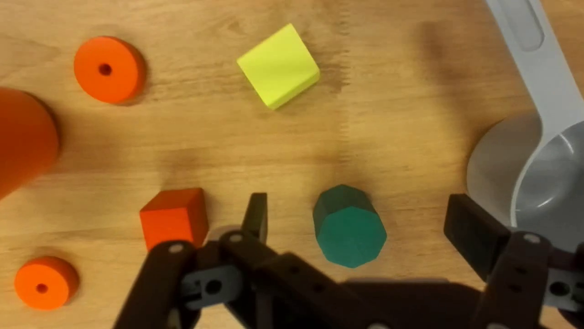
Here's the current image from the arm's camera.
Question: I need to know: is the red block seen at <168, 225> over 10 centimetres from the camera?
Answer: Yes

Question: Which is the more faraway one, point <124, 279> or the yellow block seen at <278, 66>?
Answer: Point <124, 279>

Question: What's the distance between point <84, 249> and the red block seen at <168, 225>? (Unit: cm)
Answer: 8.5 centimetres

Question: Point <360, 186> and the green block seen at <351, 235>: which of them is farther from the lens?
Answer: Point <360, 186>

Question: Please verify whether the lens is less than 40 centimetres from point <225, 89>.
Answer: Yes

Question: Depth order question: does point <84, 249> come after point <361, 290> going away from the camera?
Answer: Yes

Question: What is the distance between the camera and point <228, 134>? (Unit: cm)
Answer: 21.0 centimetres

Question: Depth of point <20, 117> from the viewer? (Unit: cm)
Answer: 17.4 centimetres

